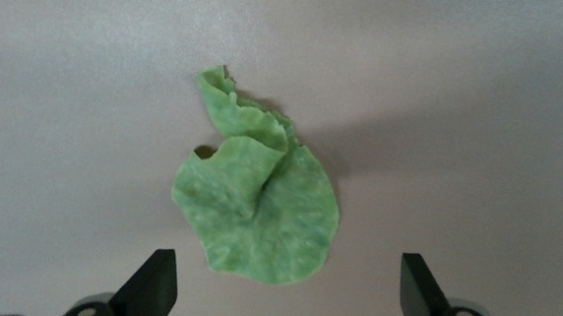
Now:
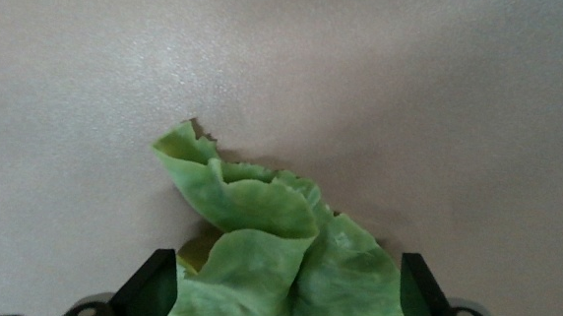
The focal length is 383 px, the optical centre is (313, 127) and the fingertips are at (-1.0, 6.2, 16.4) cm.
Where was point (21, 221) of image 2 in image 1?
[95, 108]
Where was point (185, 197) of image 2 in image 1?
[209, 113]
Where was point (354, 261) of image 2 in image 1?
[306, 178]
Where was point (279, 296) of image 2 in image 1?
[254, 187]
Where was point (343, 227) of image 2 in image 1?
[303, 155]
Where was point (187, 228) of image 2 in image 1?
[204, 136]
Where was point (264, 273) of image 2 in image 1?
[248, 168]
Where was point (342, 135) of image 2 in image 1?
[315, 96]
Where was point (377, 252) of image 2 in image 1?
[322, 176]
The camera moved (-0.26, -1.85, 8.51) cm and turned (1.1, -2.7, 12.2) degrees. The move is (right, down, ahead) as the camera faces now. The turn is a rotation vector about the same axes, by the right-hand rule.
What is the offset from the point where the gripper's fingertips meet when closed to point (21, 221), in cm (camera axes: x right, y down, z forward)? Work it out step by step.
Same point in image 1: (95, 108)
Lens distortion: small
Corrected for the turn = (95, 108) rotated by (-1.1, 2.7, -12.2) degrees = (120, 159)
Parallax in x = 120 - 21 = 99 px
Pixels from centre = 120 - 313 = -193 px
Depth = (focal length * move right - pixels from centre * move ahead) / parallax = (383 * (-0.26) - (-193) * 8.51) / 99 = (-99.58 - (-1642.43)) / 99 = 1542.85 / 99 = 15.6 cm
Right of the camera = (x - centre x) * depth / focal length = (21 - 313) * 15.6 / 383 = -11.9 cm
Down from the camera = (y - centre y) * depth / focal length = (221 - 127) * 15.6 / 383 = 3.8 cm
From the fingertips = (right, down, depth) - fingertips = (-11.9, 3.8, 15.6) - (-1.0, 6.2, 16.4) = (-10.9, -2.4, -0.8) cm
Between the fingers? no
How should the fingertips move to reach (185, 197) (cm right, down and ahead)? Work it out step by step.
Same point in image 1: (209, 113)
Lens distortion: small
Corrected for the turn = (209, 113) rotated by (-1.1, 2.7, -12.2) degrees = (228, 141)
Parallax in y = 141 - 197 = -56 px
Pixels from centre = 141 - 127 = 14 px
Depth = (focal length * move down - pixels from centre * move ahead) / parallax = (383 * (-1.85) - 14 * 8.51) / (-56) = (-708.55 - 119.14) / (-56) = -827.69 / (-56) = 14.8 cm
Right of the camera = (x - centre x) * depth / focal length = (185 - 313) * 14.8 / 383 = -4.9 cm
Down from the camera = (y - centre y) * depth / focal length = (197 - 127) * 14.8 / 383 = 2.7 cm
From the fingertips = (right, down, depth) - fingertips = (-4.9, 2.7, 14.8) - (-1.0, 6.2, 16.4) = (-3.9, -3.5, -1.6) cm
Between the fingers? no
